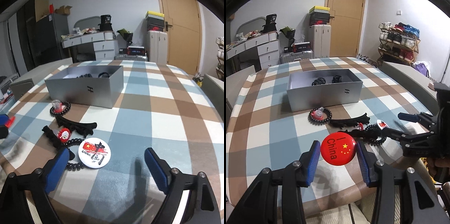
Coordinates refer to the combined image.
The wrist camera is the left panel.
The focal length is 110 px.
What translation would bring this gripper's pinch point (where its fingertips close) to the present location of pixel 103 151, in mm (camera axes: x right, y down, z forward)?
(-7, 5, 3)

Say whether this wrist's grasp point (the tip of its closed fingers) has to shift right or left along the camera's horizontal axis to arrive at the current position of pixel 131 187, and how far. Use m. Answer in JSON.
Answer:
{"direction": "right", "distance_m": 0.028}

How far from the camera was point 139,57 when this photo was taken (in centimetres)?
126.7

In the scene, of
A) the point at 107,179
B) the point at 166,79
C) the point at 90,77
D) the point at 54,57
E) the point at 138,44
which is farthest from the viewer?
the point at 54,57

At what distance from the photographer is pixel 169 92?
25.6 cm

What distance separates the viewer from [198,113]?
0.183 meters

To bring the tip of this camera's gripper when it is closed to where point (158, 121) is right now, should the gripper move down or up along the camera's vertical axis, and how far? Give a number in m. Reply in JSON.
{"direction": "up", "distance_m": 0.029}

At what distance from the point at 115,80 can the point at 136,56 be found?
131.4cm

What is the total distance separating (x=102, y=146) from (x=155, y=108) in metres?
0.135

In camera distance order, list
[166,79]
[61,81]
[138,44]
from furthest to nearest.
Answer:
[138,44], [166,79], [61,81]

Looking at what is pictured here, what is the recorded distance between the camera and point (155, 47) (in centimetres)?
127.1

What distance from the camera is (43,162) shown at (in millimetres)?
123

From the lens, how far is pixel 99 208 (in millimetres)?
77

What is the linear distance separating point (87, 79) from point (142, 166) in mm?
170

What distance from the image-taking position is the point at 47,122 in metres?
0.194

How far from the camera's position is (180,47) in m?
1.489

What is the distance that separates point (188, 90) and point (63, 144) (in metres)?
0.359

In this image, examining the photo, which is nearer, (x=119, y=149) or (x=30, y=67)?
(x=119, y=149)

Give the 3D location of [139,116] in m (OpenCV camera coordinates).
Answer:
(0.050, 0.008, 0.189)

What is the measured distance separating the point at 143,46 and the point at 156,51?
544mm

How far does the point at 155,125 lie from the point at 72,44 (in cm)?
195.7

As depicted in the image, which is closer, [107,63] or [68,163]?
[68,163]

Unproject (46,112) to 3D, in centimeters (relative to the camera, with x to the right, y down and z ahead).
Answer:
(-15.7, 0.0, 22.3)

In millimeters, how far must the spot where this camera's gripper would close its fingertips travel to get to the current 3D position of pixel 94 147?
18

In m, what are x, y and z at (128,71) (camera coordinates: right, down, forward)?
(0.065, -0.162, 0.401)

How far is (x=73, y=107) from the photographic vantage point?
0.746 ft

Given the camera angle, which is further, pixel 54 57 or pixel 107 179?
pixel 54 57
